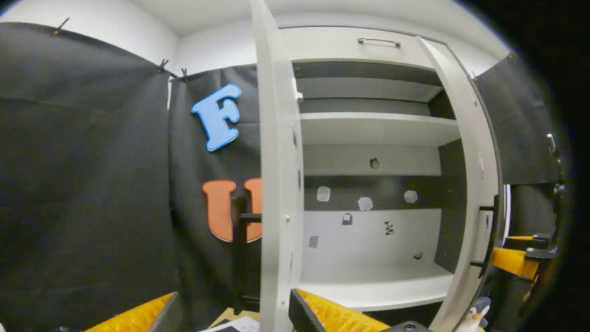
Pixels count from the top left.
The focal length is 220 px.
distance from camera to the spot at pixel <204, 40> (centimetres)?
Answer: ~155.1 centimetres
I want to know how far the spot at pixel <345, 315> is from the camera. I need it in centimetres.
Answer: ~9.4 centimetres
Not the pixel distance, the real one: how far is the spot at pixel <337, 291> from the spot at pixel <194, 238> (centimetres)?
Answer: ~73.8 centimetres
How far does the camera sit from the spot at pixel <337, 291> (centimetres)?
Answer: ~43.2 centimetres
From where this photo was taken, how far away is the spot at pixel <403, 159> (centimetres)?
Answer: ~64.6 centimetres
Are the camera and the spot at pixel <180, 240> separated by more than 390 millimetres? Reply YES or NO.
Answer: YES
